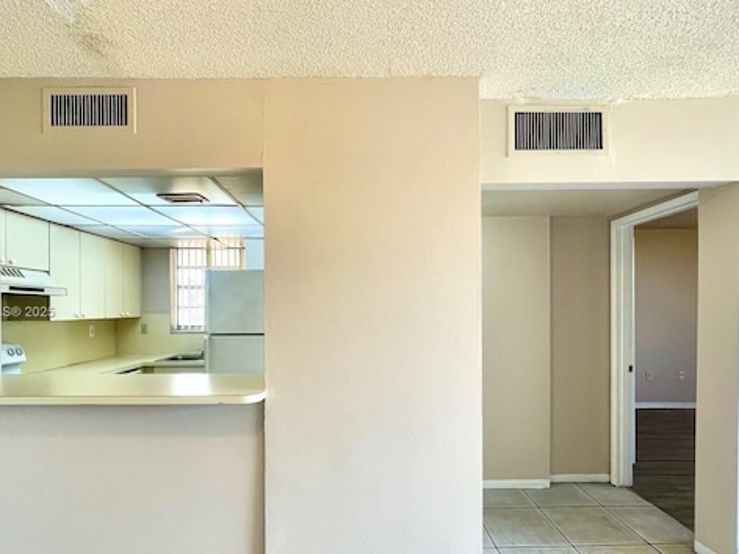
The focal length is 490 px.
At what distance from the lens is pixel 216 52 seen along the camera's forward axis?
1937 millimetres

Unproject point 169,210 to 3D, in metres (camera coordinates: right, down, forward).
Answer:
(-1.38, -0.45, 3.37)

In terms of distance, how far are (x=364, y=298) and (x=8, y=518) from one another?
6.16 feet

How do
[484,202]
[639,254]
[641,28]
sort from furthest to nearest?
[639,254] > [484,202] > [641,28]

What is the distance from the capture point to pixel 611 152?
241 cm

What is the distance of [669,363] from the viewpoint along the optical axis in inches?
272

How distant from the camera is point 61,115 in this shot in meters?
2.11

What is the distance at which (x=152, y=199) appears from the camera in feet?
9.92

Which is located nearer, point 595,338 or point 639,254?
point 595,338

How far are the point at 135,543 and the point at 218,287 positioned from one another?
2.18m

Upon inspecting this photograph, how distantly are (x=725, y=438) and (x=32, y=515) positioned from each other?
11.0 ft

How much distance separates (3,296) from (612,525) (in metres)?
4.61

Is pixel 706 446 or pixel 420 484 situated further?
pixel 706 446

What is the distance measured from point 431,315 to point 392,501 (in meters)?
0.83

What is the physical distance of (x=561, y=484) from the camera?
12.5ft

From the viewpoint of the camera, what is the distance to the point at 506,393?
379 centimetres

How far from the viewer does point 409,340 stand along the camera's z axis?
2.10 m

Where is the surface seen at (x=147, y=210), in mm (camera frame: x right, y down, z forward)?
(-1528, -449, 3365)

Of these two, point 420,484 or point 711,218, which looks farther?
point 711,218

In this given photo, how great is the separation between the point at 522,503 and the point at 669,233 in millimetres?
5228

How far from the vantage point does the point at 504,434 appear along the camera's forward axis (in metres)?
3.76

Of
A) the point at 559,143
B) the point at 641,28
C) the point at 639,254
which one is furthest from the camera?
the point at 639,254

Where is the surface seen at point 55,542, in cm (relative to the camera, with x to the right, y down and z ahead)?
(-141, 119, 207)
